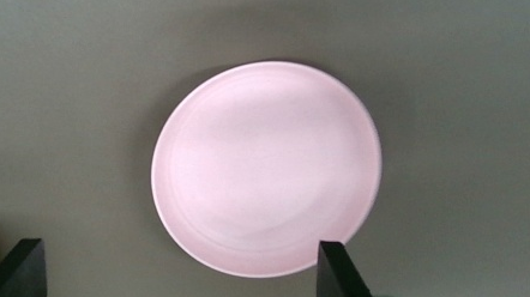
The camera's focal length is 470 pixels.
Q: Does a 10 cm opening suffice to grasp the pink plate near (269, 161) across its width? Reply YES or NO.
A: NO.
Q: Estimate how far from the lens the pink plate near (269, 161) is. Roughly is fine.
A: Looks like 17 in.
